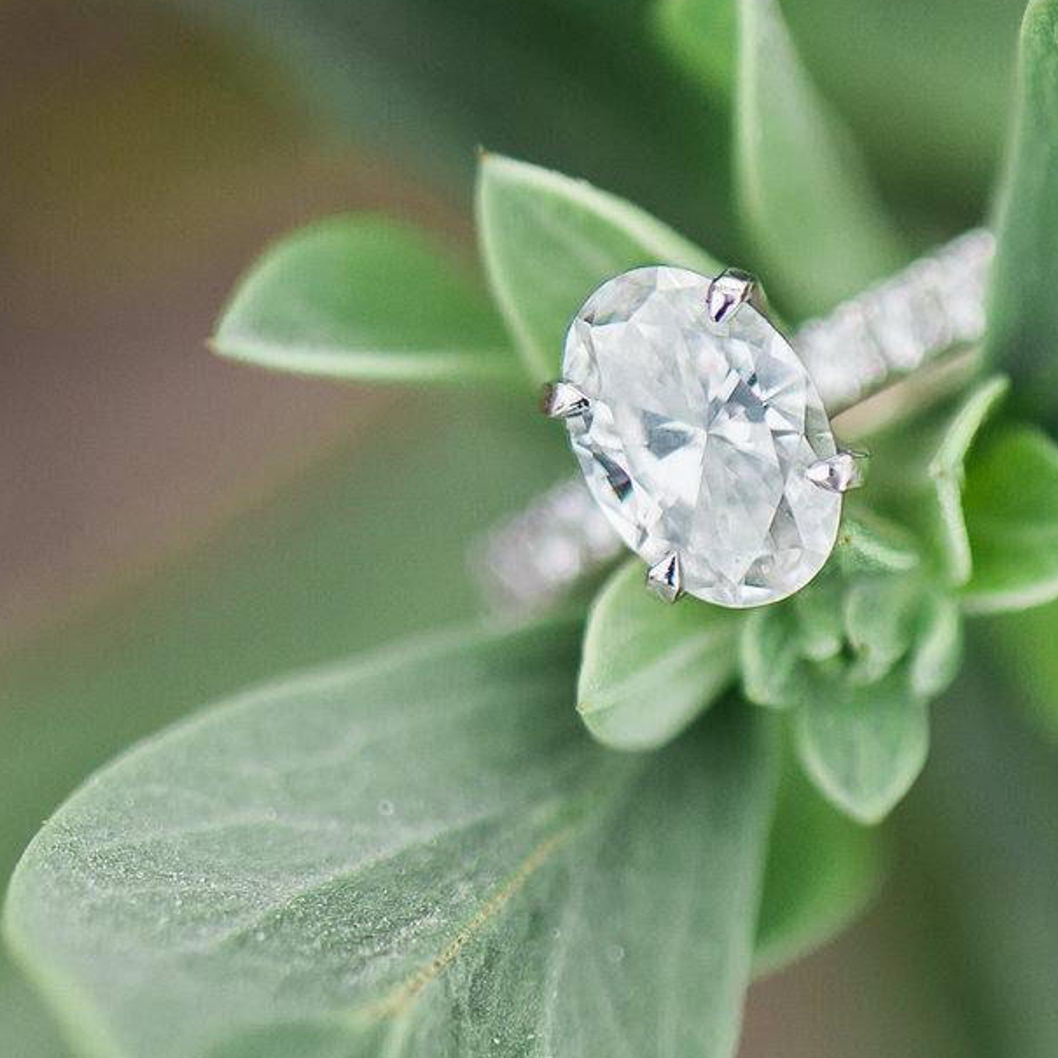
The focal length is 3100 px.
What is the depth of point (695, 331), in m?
0.09
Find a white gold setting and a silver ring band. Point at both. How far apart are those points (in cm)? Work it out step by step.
White gold setting: at (719, 432), depth ≈ 8.5 cm
Silver ring band: at (838, 378), depth ≈ 9.6 cm
Gap in the image plane ≈ 0.3 cm
Depth gap = 9.6 - 8.5 = 1.1 cm
Straight-line distance = √(gap in the image plane² + depth gap²) = √(0.3² + 1.1²) = 1.1 cm
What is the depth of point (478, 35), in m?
0.11
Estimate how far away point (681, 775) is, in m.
0.09
